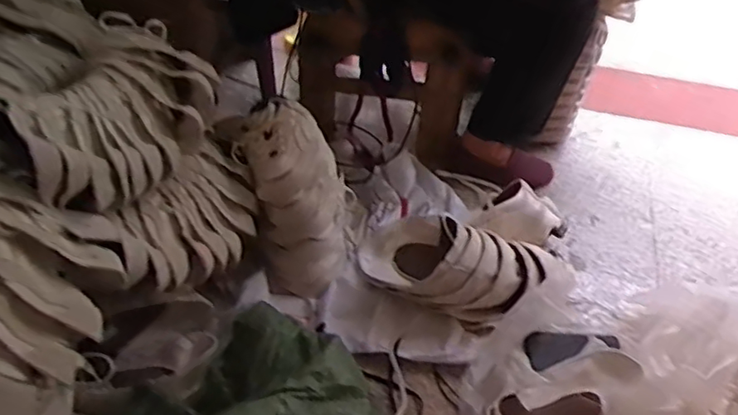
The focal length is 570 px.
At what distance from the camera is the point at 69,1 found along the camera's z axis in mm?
925

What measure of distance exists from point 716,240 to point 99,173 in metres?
1.137

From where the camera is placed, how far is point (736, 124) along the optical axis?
161.2cm

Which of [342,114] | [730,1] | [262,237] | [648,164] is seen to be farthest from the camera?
[730,1]

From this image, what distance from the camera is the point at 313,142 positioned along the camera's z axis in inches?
38.52

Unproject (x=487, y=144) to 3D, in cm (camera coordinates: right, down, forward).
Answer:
(25.2, -13.5, 121.4)

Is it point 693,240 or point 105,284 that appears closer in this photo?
point 105,284

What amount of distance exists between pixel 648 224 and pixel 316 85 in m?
0.755

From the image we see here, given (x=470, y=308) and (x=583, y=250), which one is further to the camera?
(x=583, y=250)

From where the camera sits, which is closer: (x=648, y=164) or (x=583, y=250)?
(x=583, y=250)

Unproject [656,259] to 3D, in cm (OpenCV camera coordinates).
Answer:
(56.9, 10.3, 113.2)

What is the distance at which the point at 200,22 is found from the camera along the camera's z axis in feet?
3.776

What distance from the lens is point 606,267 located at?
1.111 metres

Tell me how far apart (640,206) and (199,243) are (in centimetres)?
91.9

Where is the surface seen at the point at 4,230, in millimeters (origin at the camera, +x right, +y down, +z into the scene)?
(-378, 24, 593)

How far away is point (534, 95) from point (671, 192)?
383mm

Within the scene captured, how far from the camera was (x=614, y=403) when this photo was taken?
829 mm

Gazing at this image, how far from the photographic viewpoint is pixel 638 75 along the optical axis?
1688 mm

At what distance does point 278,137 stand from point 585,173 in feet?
2.352

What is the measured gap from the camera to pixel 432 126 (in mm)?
1252

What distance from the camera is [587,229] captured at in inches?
46.36

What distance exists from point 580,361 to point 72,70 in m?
0.889

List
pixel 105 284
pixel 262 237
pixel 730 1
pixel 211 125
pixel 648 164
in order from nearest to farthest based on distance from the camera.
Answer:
1. pixel 105 284
2. pixel 211 125
3. pixel 262 237
4. pixel 648 164
5. pixel 730 1
